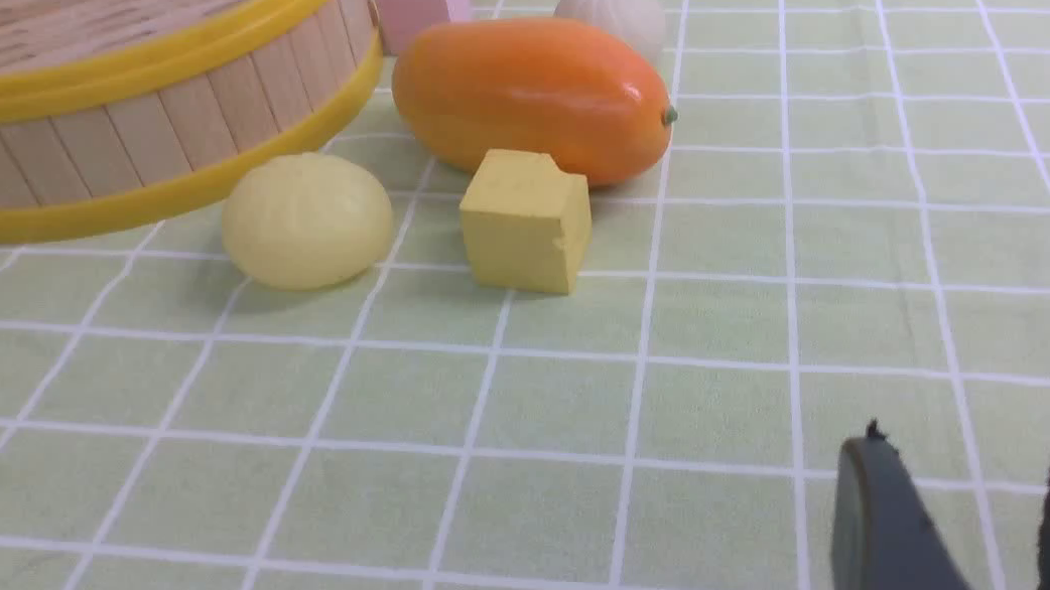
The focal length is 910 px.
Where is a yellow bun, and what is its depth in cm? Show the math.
Location: (305, 219)
Opposite edges: (222, 236), (391, 206)
Size in the image = √((391 - 222)² + (236 - 206)²) = 172 px
Actual size ≈ 5.7 cm
Distance = focal length · actual size / size in the image = 910 · 5.7 / 172 = 30.2 cm
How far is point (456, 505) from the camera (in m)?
0.26
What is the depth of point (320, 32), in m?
0.37
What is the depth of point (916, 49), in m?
0.39
